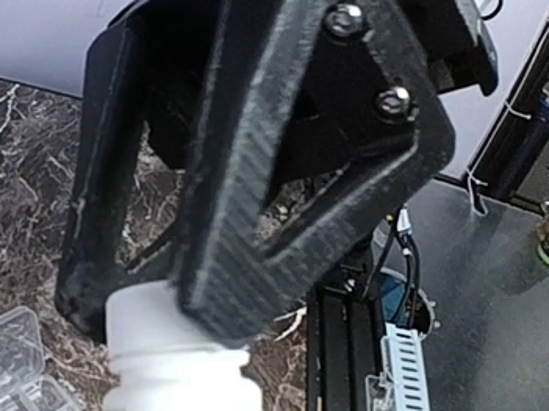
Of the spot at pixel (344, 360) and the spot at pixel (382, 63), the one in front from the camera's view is the spot at pixel (382, 63).
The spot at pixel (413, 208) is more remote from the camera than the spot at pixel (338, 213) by 63.4 cm.
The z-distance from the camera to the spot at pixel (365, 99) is 11.3 cm.
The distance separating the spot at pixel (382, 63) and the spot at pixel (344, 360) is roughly 42.8 cm.
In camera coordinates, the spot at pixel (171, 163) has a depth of 14.5 cm.
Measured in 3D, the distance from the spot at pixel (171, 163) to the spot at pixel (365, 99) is 5.9 cm.
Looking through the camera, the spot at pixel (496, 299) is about 64.3 cm away.
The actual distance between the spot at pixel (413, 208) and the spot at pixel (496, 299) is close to 17.3 cm.
